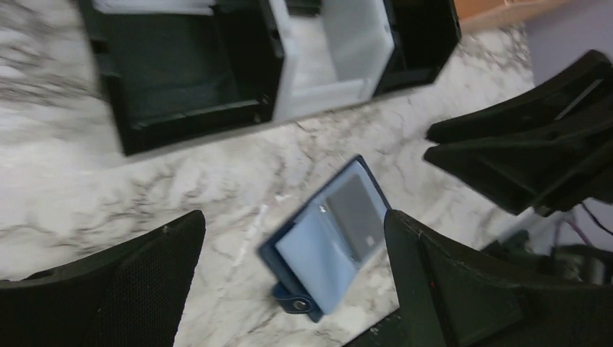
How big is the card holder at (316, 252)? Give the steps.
Physical size ≈ 16.8 cm
Edge pixels: (275, 299), (382, 194)
Size in the image = √((382 - 275)² + (299 - 194)²) = 150 px
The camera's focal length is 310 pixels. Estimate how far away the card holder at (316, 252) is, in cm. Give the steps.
Distance from the camera = focal length × physical size / size in the image = 310 × 16.8 / 150 = 34.7 cm
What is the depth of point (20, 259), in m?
0.205
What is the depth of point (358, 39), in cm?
31.4
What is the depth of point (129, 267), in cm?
8.5
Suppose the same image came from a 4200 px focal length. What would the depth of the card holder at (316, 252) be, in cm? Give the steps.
Distance from the camera = focal length × physical size / size in the image = 4200 × 16.8 / 150 = 470.4 cm
